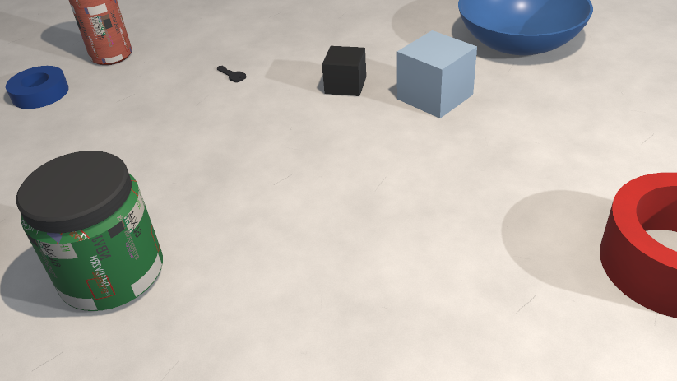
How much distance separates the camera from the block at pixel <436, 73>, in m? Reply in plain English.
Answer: In camera coordinates, the block at pixel <436, 73> has a depth of 0.635 metres.
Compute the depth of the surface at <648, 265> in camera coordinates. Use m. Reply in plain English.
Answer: The distance between the lens and the surface at <648, 265> is 0.447 metres.
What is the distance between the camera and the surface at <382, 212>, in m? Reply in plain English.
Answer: The range from the camera to the surface at <382, 212> is 0.564 metres.
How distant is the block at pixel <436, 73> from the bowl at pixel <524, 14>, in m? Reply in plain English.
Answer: Going straight from the bowl at pixel <524, 14> to the block at pixel <436, 73> covers 0.244 metres.
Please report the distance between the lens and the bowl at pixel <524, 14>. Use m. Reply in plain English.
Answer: The scene depth at the bowl at pixel <524, 14> is 0.805 metres.
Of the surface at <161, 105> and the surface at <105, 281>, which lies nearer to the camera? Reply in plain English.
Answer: Of the surface at <161, 105> and the surface at <105, 281>, the camera is closer to the surface at <105, 281>.
